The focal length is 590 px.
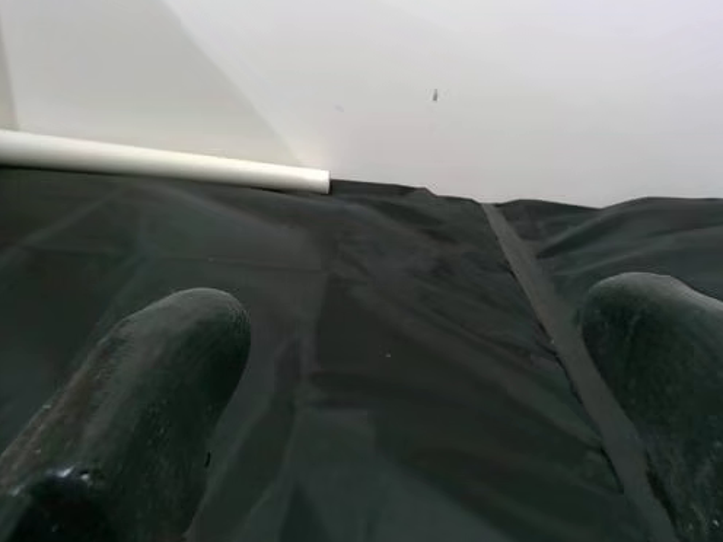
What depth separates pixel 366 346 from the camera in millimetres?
295

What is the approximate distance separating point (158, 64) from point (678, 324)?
2.113 feet

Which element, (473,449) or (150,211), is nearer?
(473,449)

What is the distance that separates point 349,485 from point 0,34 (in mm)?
658

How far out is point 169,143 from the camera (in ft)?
2.139

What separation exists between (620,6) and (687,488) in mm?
599

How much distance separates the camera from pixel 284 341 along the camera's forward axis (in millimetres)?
293

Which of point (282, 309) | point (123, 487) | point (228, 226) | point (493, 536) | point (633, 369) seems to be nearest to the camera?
point (123, 487)

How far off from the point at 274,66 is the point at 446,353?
43.2 cm

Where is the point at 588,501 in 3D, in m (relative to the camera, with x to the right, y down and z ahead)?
(0.078, 0.080, 0.205)

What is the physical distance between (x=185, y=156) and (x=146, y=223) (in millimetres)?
198

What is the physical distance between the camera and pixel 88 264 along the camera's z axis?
1.230 ft

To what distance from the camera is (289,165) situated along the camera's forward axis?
25.67 inches

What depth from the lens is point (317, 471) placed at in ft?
0.683

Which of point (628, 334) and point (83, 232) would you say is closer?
point (628, 334)

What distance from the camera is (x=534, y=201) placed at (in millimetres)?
625

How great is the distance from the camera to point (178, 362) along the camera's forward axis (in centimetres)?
7.5

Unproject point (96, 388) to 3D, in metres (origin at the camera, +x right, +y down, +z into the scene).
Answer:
(-0.030, 0.013, 0.067)

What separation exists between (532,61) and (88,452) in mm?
610

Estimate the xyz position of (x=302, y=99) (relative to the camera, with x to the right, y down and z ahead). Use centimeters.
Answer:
(-6.3, -18.4, 62.4)

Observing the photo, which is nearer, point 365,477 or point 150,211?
point 365,477

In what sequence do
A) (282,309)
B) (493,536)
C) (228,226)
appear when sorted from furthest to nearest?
(228,226) > (282,309) > (493,536)

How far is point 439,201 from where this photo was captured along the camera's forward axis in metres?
0.611
